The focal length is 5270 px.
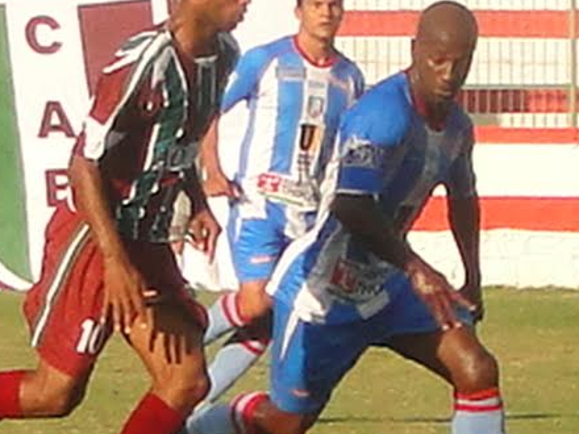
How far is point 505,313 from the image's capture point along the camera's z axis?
1362 inches

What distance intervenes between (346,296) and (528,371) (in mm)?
11729

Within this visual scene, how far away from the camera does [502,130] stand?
38.4 meters

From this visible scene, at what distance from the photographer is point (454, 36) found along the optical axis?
15758 millimetres

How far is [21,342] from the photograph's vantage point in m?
30.6

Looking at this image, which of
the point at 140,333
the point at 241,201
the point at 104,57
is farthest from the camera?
the point at 104,57

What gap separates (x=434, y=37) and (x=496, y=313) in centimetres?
1876

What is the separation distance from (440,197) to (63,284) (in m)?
22.1

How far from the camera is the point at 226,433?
17.9 m

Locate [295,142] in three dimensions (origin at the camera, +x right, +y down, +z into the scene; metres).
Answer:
(0.03, -0.33, 23.58)

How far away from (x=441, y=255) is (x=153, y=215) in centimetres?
2216

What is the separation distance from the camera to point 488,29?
43.0 meters

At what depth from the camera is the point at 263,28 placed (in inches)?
1462

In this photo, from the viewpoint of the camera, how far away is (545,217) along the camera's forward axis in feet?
125

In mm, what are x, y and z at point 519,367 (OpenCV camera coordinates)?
(1247, 819, 28646)

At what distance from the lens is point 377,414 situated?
24494mm

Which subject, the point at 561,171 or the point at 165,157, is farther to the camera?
the point at 561,171

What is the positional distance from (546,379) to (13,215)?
960cm

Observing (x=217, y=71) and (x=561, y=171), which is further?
(x=561, y=171)

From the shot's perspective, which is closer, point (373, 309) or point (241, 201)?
point (373, 309)

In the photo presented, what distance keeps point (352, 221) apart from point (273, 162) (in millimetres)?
7496

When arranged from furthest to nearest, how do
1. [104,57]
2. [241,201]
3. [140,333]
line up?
[104,57] > [241,201] > [140,333]

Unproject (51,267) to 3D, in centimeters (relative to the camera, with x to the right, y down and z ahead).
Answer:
(-70, 15, 1548)
